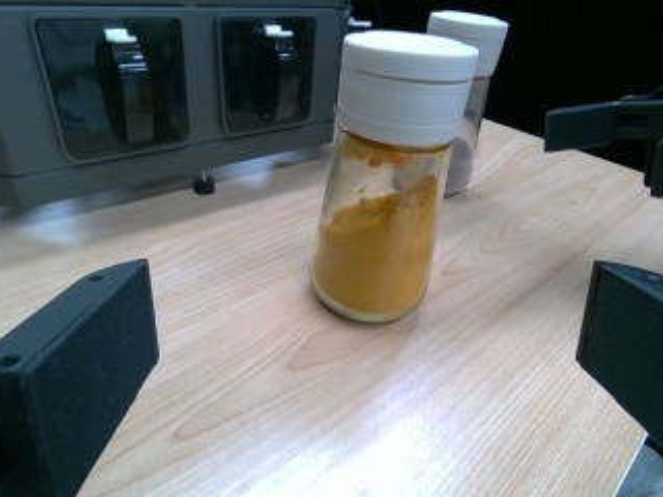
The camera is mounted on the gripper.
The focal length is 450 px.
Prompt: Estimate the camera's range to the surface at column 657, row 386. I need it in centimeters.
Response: ~8 centimeters

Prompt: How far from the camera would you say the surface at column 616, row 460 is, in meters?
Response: ~0.18 meters

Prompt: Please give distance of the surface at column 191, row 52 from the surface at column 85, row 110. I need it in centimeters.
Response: ~8 centimeters

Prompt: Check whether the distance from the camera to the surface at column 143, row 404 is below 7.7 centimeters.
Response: No

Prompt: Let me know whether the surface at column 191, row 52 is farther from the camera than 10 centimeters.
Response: Yes

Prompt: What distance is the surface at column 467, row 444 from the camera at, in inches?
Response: ~7 inches

